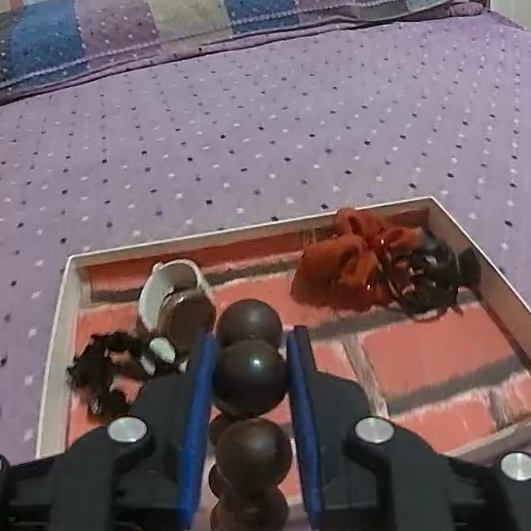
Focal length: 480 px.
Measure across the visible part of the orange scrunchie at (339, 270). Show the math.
Physical size ≈ 8.3 cm
Edge pixels: (337, 306), (374, 214)
Size in the image = √((374 - 337)² + (306 - 214)²) = 99 px
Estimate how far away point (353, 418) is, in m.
0.078
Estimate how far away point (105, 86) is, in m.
0.900
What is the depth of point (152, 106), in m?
0.787
